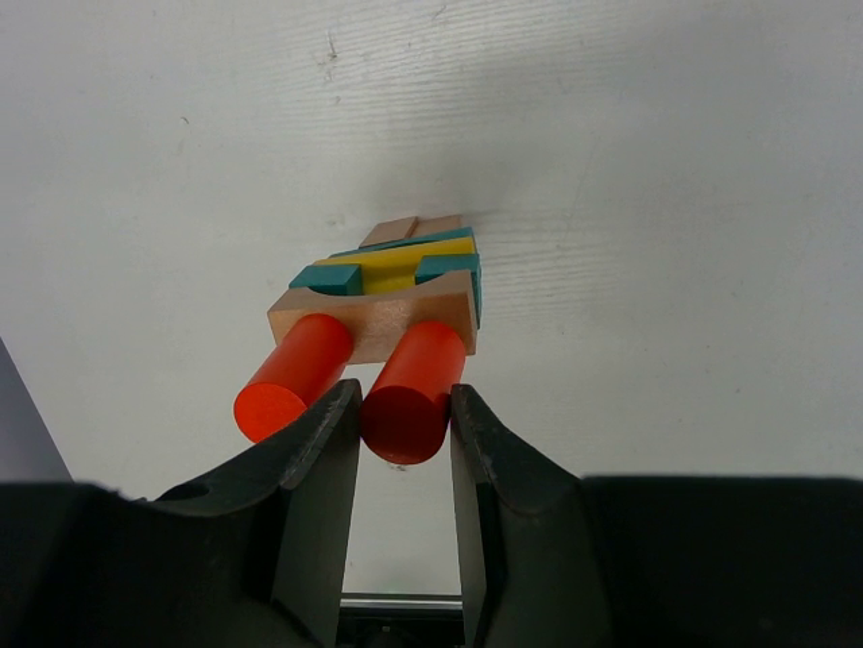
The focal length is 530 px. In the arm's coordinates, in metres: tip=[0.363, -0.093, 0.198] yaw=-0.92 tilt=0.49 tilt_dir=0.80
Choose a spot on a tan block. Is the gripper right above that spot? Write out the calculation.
Tan block: pixel (379, 323)
Going straight down, the gripper lands at: (406, 392)
Offset right in the image ≈ -0.015 m
Offset up in the image ≈ 0.004 m
Image right, in the arm's axes = (cos(yaw), sin(yaw)) = (cos(-0.92), sin(-0.92)) = (0.606, -0.796)
Image up, in the arm's axes = (-sin(yaw), cos(yaw)) = (0.796, 0.606)
Move = offset right × image right + offset up × image up = -0.015 × (0.606, -0.796) + 0.004 × (0.796, 0.606) = (-0.006, 0.014) m
Target = tip + move = (0.363, -0.093) + (-0.006, 0.014) = (0.357, -0.079) m
Distance to move = √((-0.006)² + 0.014²) = 0.015 m
Lined up (within 0.02 m)? 0.015 < 0.02, so yes
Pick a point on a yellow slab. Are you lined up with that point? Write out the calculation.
Yellow slab: pixel (393, 267)
Going straight down, the gripper lands at: (406, 392)
Offset right in the image ≈ -0.017 m
Offset up in the image ≈ 0.009 m
Image right, in the arm's axes = (cos(yaw), sin(yaw)) = (cos(-0.92), sin(-0.92)) = (0.606, -0.796)
Image up, in the arm's axes = (-sin(yaw), cos(yaw)) = (0.796, 0.606)
Move = offset right × image right + offset up × image up = -0.017 × (0.606, -0.796) + 0.009 × (0.796, 0.606) = (-0.003, 0.019) m
Target = tip + move = (0.363, -0.093) + (-0.003, 0.019) = (0.360, -0.074) m
Distance to move = √((-0.003)² + 0.019²) = 0.019 m
Lined up (within 0.02 m)? 0.019 < 0.02, so yes
